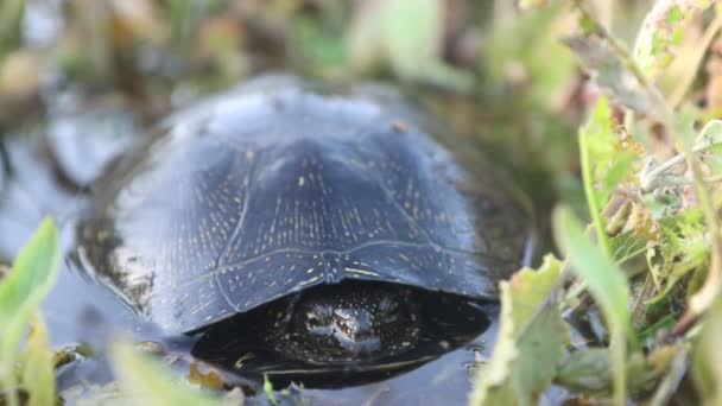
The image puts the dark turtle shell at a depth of 30.4cm.
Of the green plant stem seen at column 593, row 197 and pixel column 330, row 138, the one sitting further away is pixel column 330, row 138.
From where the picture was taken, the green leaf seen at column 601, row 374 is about 24.4cm away.
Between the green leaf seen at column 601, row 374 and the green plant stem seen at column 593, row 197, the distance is 3.9cm.
